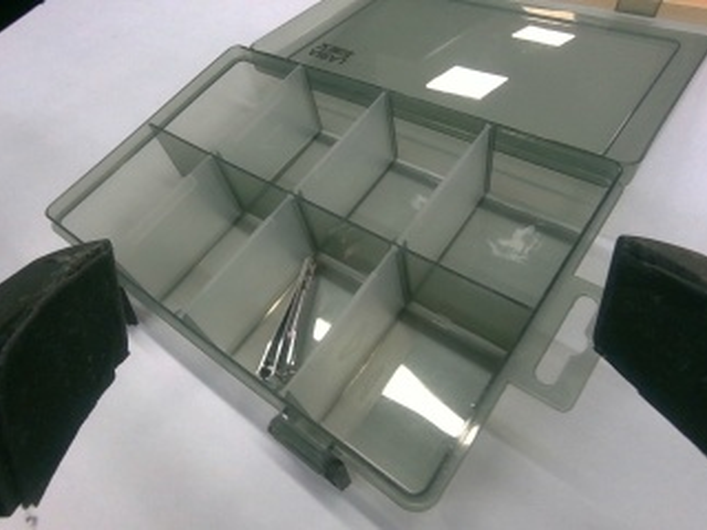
Input: How far do you reckon the box at column 235, row 133 is from the spot at pixel column 9, row 215?
Output: 0.164 metres
Input: How far do you reckon the spot at pixel column 540, row 157 is from the spot at pixel column 215, row 32?
Output: 0.263 metres
Input: How far do you reckon the spot at pixel column 303, row 23 is from the spot at pixel column 674, row 444?
Output: 0.309 metres
Input: How far do you reckon the spot at pixel column 352, row 100 is from the spot at pixel column 412, row 102?
Output: 0.035 metres
Input: closest to cam between the box at column 235, row 133 and the spot at pixel column 9, row 215?
Output: the box at column 235, row 133
Input: Depth to the spot at pixel column 352, row 100, please.
Output: 0.226 metres
Input: Judging by depth only, is the spot at pixel column 215, row 32 nearer to the viewer than the spot at pixel column 540, row 157?
Output: nope
Input: Depth to the spot at pixel column 674, row 444, please.
Output: 0.157 metres
